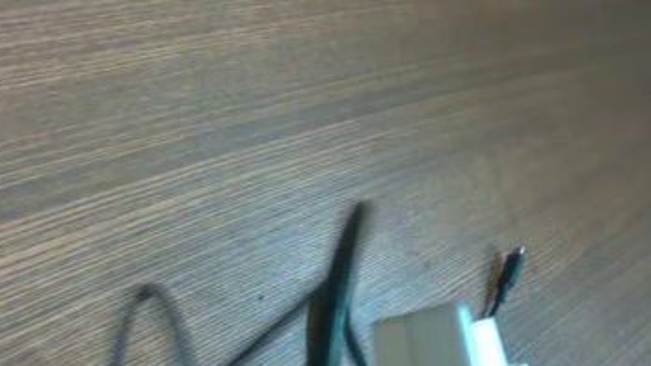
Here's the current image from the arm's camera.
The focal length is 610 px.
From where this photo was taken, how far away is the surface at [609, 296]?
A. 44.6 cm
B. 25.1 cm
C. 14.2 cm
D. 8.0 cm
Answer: A
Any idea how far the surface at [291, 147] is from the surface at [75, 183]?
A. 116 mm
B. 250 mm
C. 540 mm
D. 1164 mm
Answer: A
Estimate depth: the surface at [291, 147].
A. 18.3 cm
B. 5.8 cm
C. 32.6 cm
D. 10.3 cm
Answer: C
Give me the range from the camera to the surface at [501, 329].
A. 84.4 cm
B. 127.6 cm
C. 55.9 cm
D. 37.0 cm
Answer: D
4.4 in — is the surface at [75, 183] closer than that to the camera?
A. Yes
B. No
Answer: B
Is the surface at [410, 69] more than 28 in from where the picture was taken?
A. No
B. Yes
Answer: A
